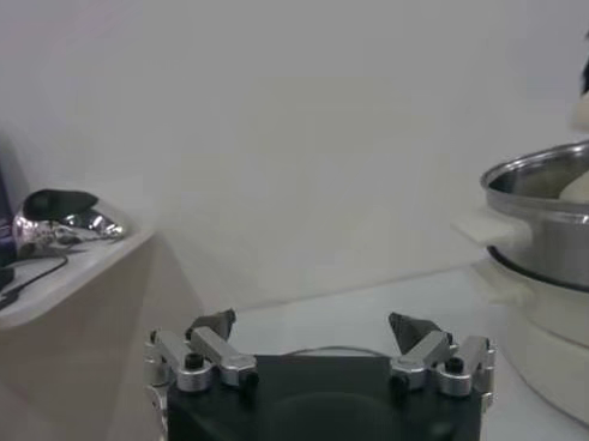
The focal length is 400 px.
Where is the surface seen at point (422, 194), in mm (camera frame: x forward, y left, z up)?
(702, -229, 46)

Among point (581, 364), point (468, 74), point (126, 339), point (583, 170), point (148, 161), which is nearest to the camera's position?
point (581, 364)

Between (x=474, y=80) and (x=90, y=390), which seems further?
(x=90, y=390)

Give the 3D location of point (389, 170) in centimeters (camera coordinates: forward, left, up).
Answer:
(69.5, -16.7, 8.7)

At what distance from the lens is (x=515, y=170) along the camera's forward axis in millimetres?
461

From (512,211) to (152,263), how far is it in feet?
2.086

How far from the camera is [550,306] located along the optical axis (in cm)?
33.4

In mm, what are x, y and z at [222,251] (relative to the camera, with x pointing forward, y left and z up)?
(750, 136, -58)

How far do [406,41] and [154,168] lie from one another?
48.8cm

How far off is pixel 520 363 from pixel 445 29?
51.7 centimetres

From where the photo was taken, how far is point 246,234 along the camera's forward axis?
739mm

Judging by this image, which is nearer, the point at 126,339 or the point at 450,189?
the point at 450,189

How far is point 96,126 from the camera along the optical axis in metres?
0.708

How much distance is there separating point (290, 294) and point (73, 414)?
57.4cm

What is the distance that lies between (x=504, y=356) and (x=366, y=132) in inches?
15.85

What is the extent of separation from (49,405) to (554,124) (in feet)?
3.805

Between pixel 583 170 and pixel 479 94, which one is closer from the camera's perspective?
pixel 583 170

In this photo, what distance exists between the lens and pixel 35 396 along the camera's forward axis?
866mm

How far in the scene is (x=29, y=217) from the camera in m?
0.664

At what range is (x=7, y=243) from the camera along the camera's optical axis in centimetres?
72.1

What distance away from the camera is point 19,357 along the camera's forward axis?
2.761 feet

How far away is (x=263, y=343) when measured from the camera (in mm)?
643

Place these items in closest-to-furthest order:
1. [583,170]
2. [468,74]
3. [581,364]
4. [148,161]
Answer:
[581,364], [583,170], [468,74], [148,161]
